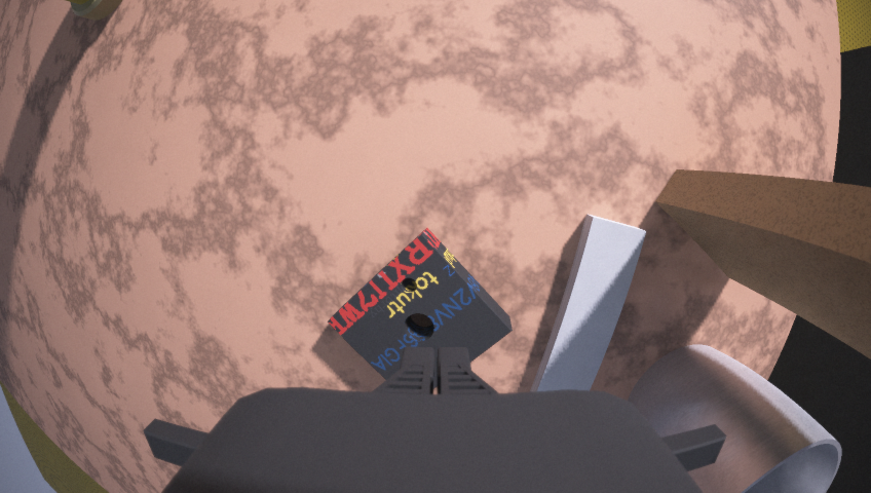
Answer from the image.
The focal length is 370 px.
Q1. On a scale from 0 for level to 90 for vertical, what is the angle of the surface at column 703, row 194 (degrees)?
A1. 90

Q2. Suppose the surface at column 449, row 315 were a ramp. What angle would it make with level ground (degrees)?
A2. 0

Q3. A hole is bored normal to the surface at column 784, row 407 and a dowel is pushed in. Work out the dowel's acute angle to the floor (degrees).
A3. 1

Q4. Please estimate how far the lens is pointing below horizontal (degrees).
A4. 76

